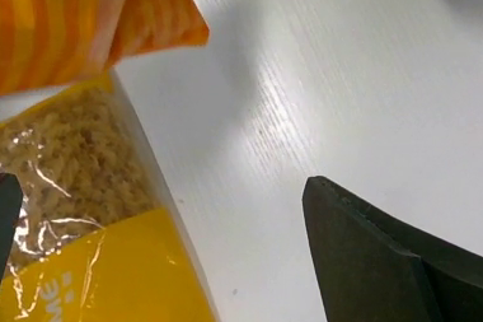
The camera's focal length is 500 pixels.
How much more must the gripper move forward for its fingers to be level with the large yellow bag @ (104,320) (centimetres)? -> About 3.4 centimetres
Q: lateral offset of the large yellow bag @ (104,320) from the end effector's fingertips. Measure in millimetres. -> Left by 45 millimetres
